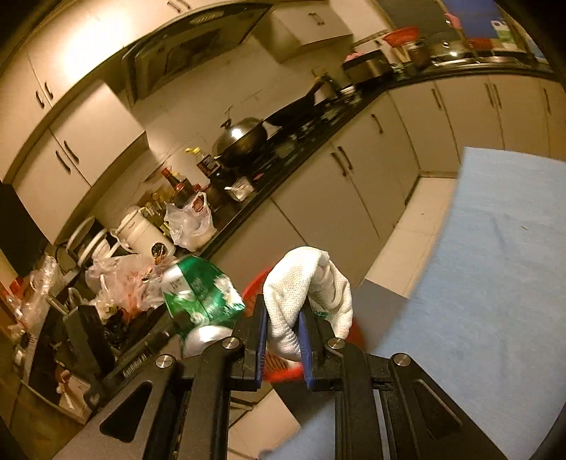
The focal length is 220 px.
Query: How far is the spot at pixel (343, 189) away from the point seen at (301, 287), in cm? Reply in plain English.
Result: Best guess: 92.9 cm.
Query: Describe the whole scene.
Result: A kitchen is seen at a steep tilt, with pale cabinets and a dark countertop crowded with cookware, bottles and plastic bags. In the foreground, a gripper's dark fingers are near a white cloth and a shiny green package. A plain, pale blue-grey surface fills much of the right side.
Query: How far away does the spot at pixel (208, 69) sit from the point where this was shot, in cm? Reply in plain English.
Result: Roughly 95.7 cm from the viewpoint.
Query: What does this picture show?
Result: It shows a tilted view of a kitchen, with a gripper's dark fingers in front of a bunched-up white cloth.
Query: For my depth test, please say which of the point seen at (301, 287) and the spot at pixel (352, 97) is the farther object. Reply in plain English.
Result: It's the spot at pixel (352, 97).
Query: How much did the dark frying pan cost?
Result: The photo can't tell that.
